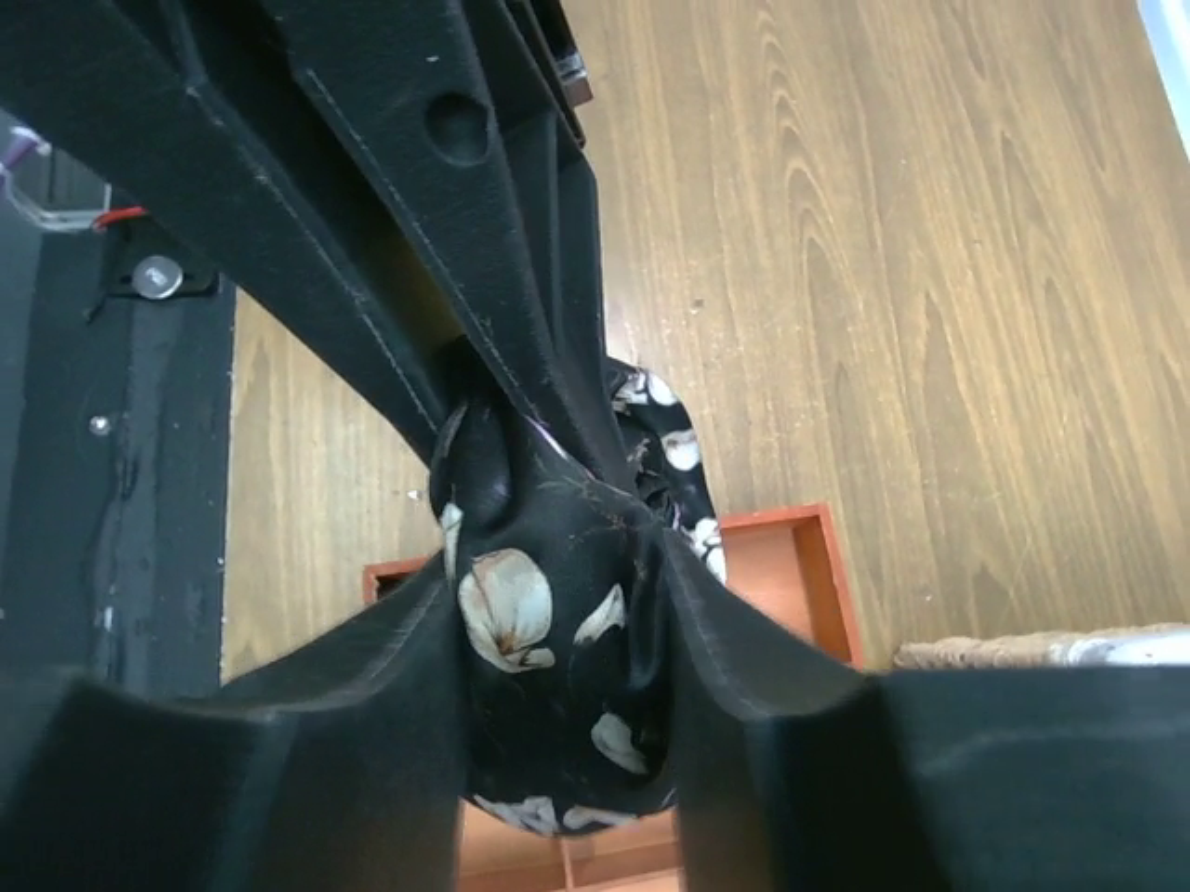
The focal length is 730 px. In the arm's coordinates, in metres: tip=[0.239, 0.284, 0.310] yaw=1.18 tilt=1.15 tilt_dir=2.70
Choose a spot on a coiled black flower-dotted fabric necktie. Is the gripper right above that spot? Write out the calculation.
Coiled black flower-dotted fabric necktie: pixel (551, 552)
Going straight down, the gripper lands at: (544, 618)
Error right in the image ≈ -0.005 m
Error up in the image ≈ -0.007 m, ignoring height (the point only appears above the landing spot because of the viewpoint)
Image right, in the arm's axes = (cos(yaw), sin(yaw)) = (cos(1.18), sin(1.18)) = (0.381, 0.925)
Image up, in the arm's axes = (-sin(yaw), cos(yaw)) = (-0.925, 0.381)
Move = error right × image right + error up × image up = -0.005 × (0.381, 0.925) + (-0.007) × (-0.925, 0.381) = (0.005, -0.007) m
Goal = tip + move = (0.239, 0.284) + (0.005, -0.007) = (0.244, 0.277) m
Length of the move = √(0.005² + (-0.007)²) = 0.009 m
Lined up (within 0.02 m)? 0.009 < 0.02, so yes
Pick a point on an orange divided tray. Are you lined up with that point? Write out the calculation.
Orange divided tray: pixel (783, 549)
Going straight down, the gripper lands at: (544, 618)
Error right in the image ≈ 0.148 m
Error up in the image ≈ 0.040 m
Image right, in the arm's axes = (cos(yaw), sin(yaw)) = (cos(1.18), sin(1.18)) = (0.381, 0.925)
Image up, in the arm's axes = (-sin(yaw), cos(yaw)) = (-0.925, 0.381)
Move = error right × image right + error up × image up = 0.148 × (0.381, 0.925) + 0.040 × (-0.925, 0.381) = (0.019, 0.152) m
Goal = tip + move = (0.239, 0.284) + (0.019, 0.152) = (0.258, 0.436) m
Length of the move = √(0.019² + 0.152²) = 0.153 m
Lined up (within 0.02 m)? 0.153 ≥ 0.02, so no
